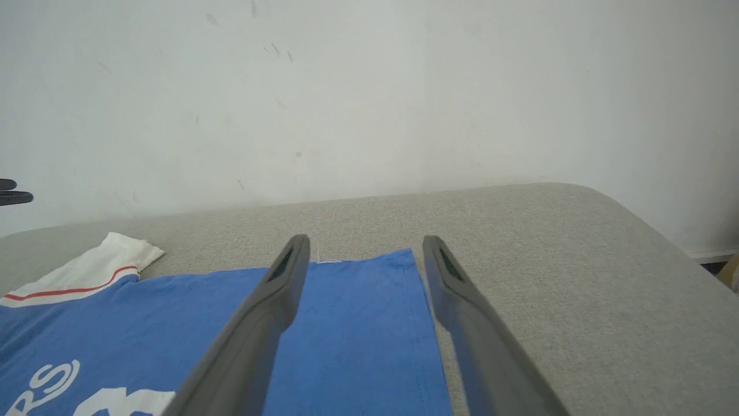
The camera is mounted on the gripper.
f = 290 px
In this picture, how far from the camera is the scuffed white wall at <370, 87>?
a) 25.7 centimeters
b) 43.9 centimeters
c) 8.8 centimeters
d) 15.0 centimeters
b)
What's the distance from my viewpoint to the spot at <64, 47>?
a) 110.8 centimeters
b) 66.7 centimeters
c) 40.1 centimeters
c)
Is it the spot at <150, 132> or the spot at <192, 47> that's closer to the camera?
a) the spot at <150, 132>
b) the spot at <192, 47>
b)
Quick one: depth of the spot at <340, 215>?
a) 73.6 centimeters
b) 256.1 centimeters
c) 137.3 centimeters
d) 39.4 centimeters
d)
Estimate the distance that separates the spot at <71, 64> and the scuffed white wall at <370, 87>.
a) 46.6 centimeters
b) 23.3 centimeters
a)
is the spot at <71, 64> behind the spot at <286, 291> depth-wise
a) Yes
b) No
a)
